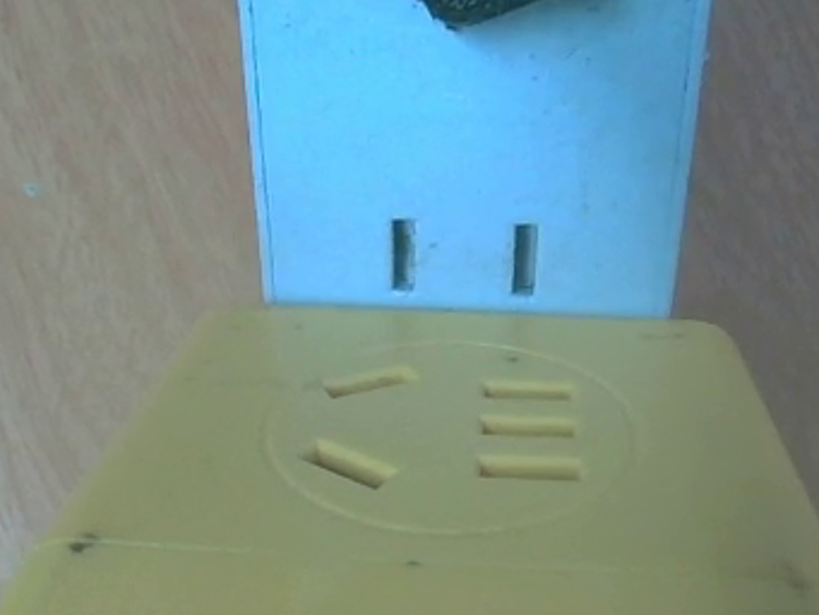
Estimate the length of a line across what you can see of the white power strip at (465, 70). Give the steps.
True size ≈ 4.4 cm
Opposite edges: (246, 70), (702, 70)
Size in pixels = 702 - 246 = 456 px
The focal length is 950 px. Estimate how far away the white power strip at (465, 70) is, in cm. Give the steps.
Distance = focal length * true size / size in pixels = 950 * 4.4 / 456 = 9.2 cm
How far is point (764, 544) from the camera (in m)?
0.066
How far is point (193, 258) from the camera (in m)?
0.220
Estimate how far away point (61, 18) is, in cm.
22.3
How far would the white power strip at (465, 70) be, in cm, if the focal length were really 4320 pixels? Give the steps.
Distance = focal length * true size / size in pixels = 4320 * 4.4 / 456 = 41.7 cm
